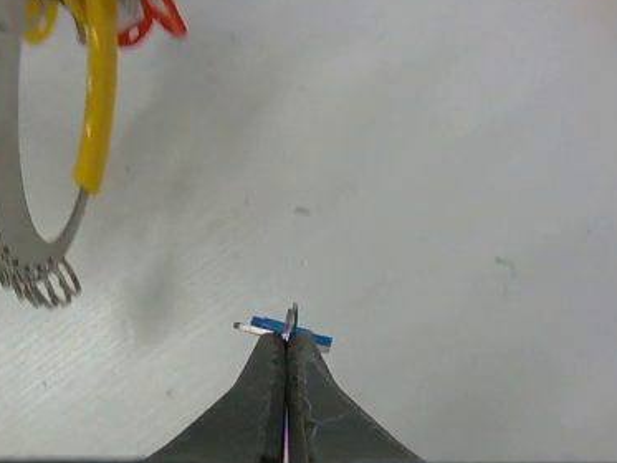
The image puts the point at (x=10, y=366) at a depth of eleven inches.
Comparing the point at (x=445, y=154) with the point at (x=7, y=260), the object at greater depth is the point at (x=445, y=154).
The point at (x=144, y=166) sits twelve inches from the camera.
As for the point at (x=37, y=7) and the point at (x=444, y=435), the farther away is the point at (x=444, y=435).
